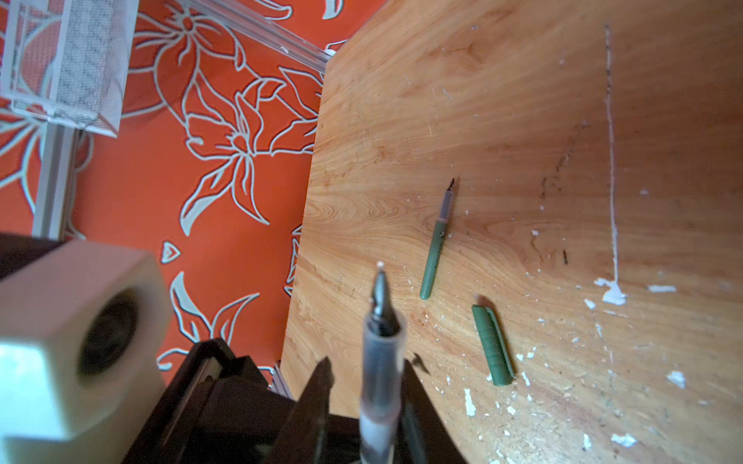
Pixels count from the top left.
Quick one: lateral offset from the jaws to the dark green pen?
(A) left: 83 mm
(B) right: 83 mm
B

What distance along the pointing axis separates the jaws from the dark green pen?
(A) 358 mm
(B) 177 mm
B

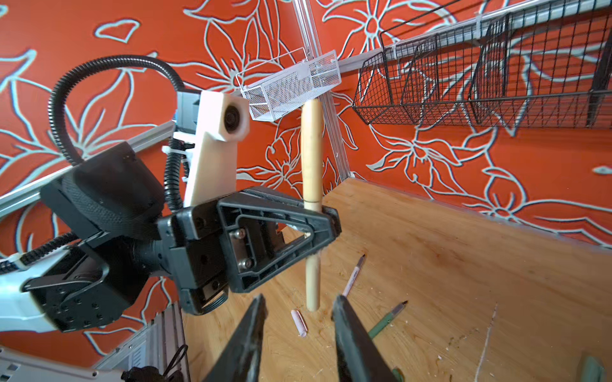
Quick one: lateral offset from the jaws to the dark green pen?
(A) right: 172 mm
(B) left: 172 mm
A

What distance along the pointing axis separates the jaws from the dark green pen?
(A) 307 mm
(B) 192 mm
B

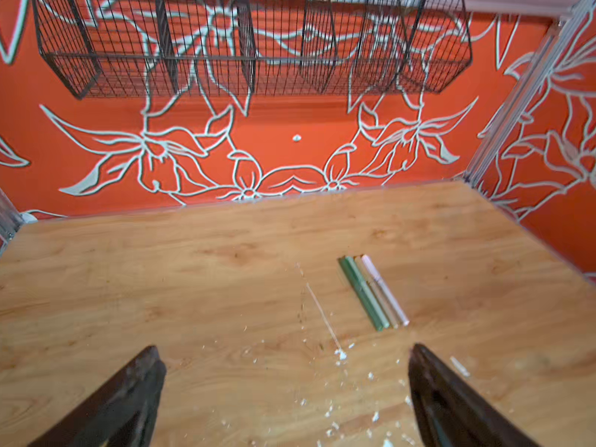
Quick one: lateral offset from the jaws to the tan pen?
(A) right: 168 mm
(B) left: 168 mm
A

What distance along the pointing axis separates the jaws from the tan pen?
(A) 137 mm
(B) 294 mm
B

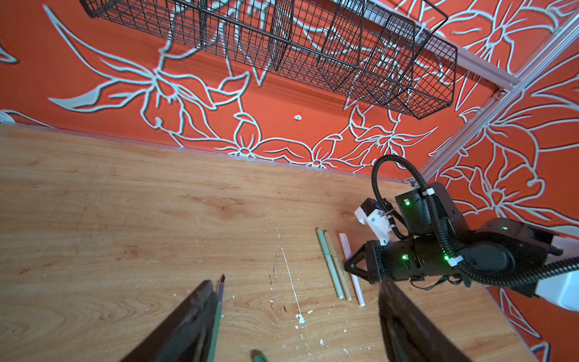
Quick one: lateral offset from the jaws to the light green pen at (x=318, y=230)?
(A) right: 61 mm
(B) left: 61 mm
A

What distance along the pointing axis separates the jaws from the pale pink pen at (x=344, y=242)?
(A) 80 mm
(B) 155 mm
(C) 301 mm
C

